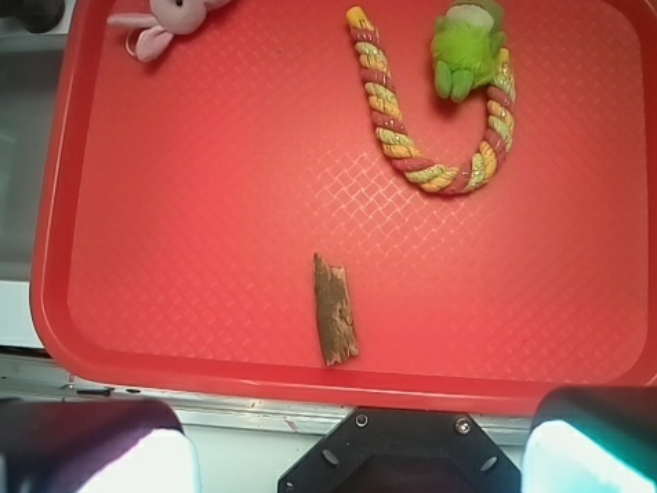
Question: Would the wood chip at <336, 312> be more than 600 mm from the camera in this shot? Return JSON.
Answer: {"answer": false}

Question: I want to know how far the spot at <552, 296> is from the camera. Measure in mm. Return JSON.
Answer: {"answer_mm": 276}

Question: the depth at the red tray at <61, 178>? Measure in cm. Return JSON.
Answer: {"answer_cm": 29.9}

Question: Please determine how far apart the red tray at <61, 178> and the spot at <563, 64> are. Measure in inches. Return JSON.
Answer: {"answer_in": 13.5}

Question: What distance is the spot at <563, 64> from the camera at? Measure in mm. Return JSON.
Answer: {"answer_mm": 297}

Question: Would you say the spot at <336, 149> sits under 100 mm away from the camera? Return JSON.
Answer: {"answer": false}

